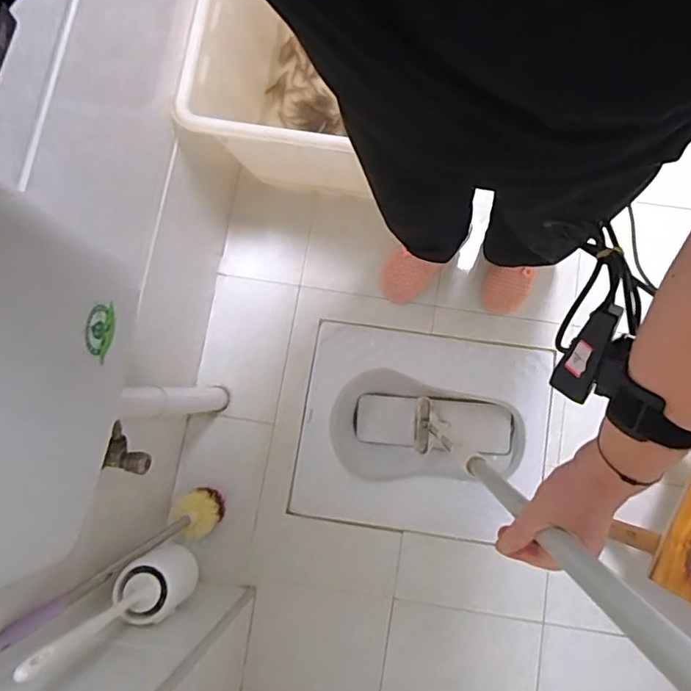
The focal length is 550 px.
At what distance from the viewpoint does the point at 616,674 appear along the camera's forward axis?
107.1cm

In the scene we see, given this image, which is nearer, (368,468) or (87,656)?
(87,656)

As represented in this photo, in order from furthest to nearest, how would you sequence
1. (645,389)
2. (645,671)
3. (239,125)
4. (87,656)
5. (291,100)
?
(291,100) → (645,671) → (239,125) → (87,656) → (645,389)

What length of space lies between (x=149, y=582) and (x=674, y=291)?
2.988ft

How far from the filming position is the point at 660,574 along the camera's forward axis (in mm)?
856

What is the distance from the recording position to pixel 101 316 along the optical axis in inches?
25.70

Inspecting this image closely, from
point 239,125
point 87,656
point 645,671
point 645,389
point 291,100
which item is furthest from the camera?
point 291,100

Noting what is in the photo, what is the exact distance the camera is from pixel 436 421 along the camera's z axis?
1238 millimetres

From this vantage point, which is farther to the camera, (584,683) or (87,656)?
(584,683)

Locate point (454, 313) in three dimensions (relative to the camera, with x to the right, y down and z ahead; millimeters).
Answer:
(246, -72, 1208)

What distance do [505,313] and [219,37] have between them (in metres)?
0.80

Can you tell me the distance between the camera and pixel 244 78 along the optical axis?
119.3 cm

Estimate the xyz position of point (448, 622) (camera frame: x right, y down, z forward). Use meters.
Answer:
(0.212, 0.555, 1.125)

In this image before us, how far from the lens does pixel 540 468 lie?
3.685ft

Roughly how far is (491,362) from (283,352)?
466 mm

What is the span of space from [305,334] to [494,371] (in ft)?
1.41

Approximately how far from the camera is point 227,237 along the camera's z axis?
4.267ft

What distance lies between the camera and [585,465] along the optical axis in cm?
38.2

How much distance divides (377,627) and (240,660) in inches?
10.96

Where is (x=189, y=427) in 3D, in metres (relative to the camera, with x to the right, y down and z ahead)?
(-0.327, 0.171, 1.246)

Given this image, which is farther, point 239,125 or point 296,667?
point 296,667

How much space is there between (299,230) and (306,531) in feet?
2.18

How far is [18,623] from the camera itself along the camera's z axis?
78.5 cm
